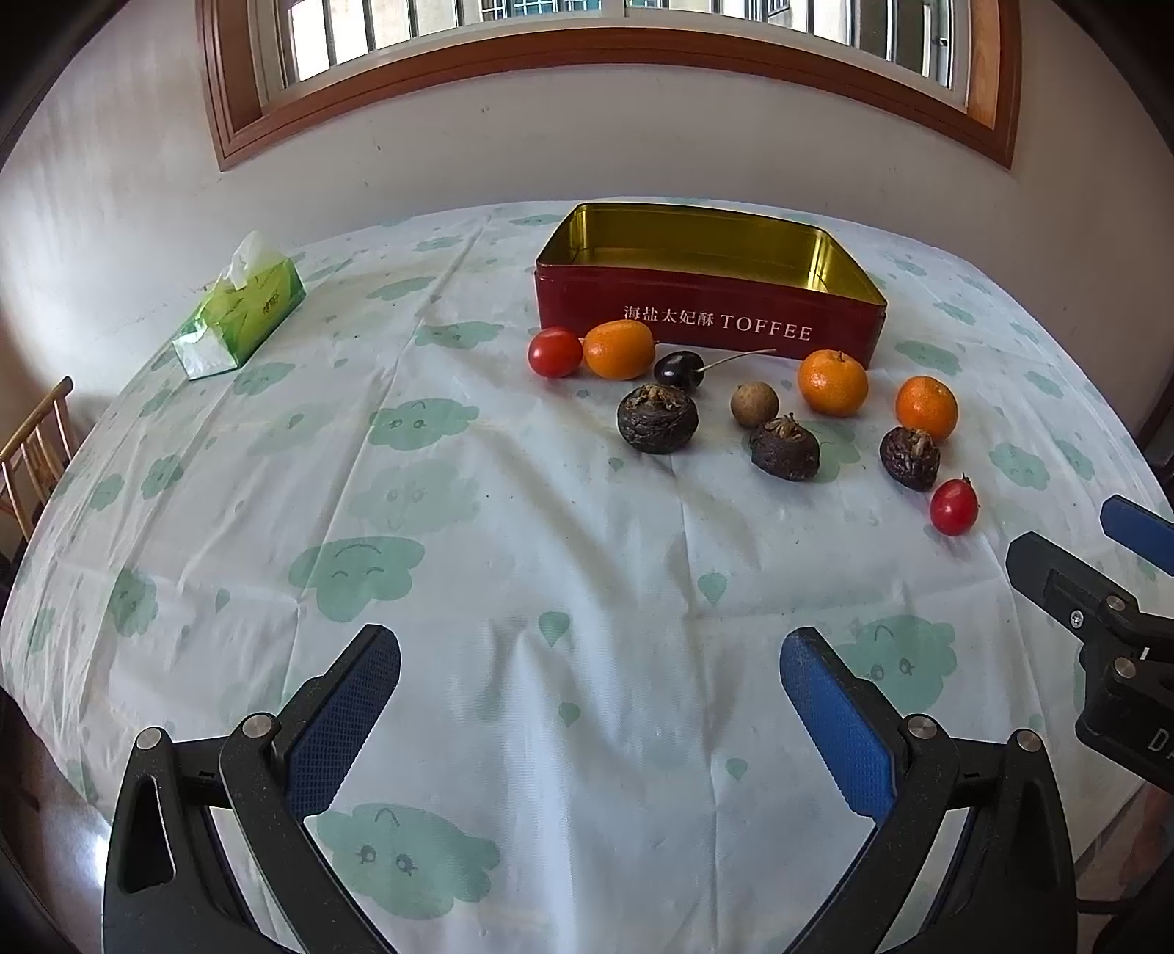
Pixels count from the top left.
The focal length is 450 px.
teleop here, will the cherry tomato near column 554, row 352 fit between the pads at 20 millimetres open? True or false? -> False
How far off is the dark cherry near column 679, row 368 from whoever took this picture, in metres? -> 0.230 metres
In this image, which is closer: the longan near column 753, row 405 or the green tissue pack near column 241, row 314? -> The longan
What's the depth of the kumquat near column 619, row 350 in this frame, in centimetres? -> 23.3 centimetres
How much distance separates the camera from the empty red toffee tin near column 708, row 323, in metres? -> 0.263 metres
